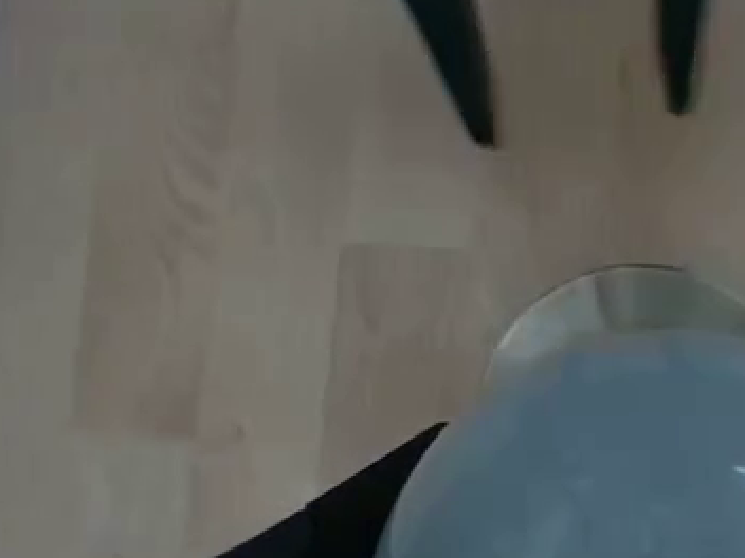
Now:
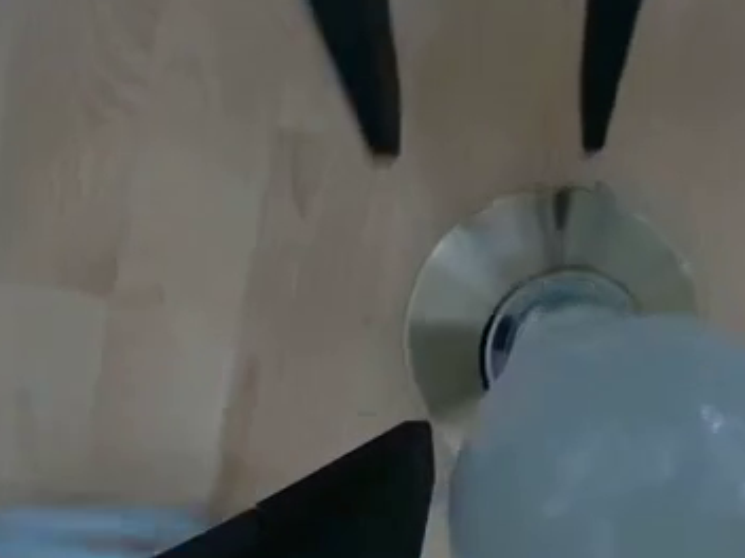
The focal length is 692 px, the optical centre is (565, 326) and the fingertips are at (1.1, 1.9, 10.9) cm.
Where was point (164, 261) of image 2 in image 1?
[239, 398]
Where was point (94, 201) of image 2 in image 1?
[170, 343]
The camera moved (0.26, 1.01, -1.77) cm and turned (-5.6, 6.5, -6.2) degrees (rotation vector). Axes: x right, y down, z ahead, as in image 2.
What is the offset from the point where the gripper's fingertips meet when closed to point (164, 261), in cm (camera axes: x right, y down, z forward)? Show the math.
Same point in image 1: (239, 398)
Lens distortion: small, but there's too little parallax to triangulate reliably
Estimated depth ≈ 22.7 cm
Right of the camera ≈ -13.3 cm
Down from the camera ≈ -2.2 cm
Offset = (right, down, depth) - fingertips = (-13.3, -2.2, 22.7) - (1.1, 1.9, 10.9) = (-14.4, -4.1, 11.8) cm
Is that point where the fingertips would close? no
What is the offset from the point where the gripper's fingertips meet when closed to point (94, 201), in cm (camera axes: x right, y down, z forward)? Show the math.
Same point in image 1: (170, 343)
Lens distortion: small, but there's too little parallax to triangulate reliably
Estimated depth ≈ 22.5 cm
Right of the camera ≈ -15.6 cm
Down from the camera ≈ -4.1 cm
Offset = (right, down, depth) - fingertips = (-15.6, -4.1, 22.5) - (1.1, 1.9, 10.9) = (-16.7, -6.0, 11.6) cm
Is that point where the fingertips would close? no
